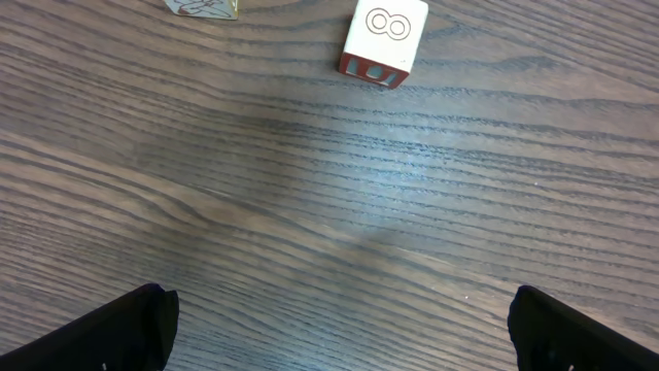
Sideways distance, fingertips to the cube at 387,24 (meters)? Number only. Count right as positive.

+0.024

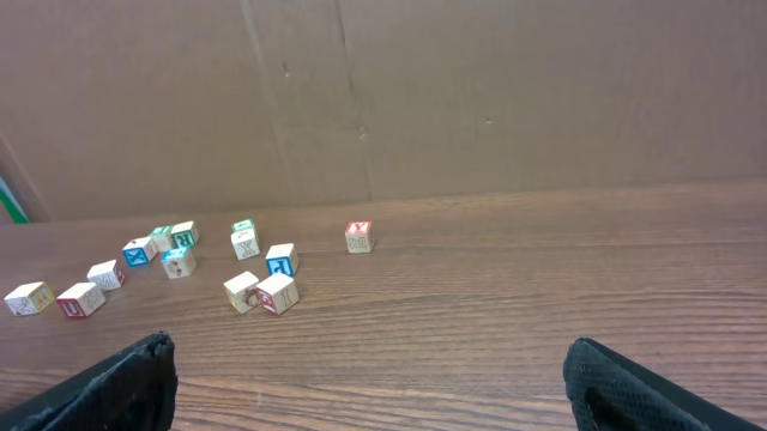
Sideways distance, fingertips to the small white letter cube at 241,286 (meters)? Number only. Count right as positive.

-0.154

